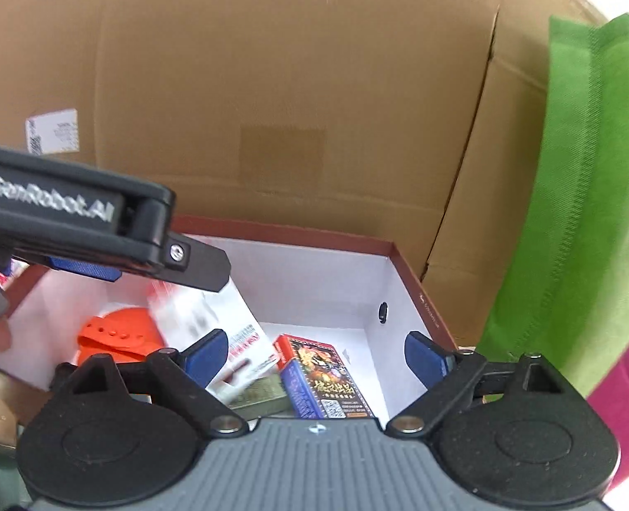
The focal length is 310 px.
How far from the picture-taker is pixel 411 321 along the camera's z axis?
8.29 inches

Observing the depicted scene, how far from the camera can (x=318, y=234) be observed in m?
0.255

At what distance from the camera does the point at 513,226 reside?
0.905 ft

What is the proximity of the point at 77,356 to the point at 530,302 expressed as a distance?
1.307 feet

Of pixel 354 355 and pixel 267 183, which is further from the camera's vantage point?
pixel 354 355

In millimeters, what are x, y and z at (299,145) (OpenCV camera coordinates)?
(-12, -87, 231)

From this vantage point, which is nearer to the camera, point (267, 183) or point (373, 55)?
point (373, 55)

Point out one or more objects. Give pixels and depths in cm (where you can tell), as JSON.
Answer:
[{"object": "white carton", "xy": [205, 313]}, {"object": "pictured card pack", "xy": [321, 376], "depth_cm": 22.0}, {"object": "gold-green pack", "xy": [260, 396], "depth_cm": 20.0}]

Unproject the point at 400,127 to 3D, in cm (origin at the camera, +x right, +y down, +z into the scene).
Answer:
(7.0, -10.5, 22.9)

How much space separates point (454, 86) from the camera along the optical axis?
8.30 inches

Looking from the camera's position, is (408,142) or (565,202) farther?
(408,142)

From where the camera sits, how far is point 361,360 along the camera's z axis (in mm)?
277

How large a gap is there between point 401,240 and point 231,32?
0.235m

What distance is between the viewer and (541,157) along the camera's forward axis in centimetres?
18.9

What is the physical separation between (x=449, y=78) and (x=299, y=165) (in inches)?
5.84

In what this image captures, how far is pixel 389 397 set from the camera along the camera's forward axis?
0.229 meters

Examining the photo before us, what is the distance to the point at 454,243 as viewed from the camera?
0.288 m

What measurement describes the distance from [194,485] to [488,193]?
1.009 ft
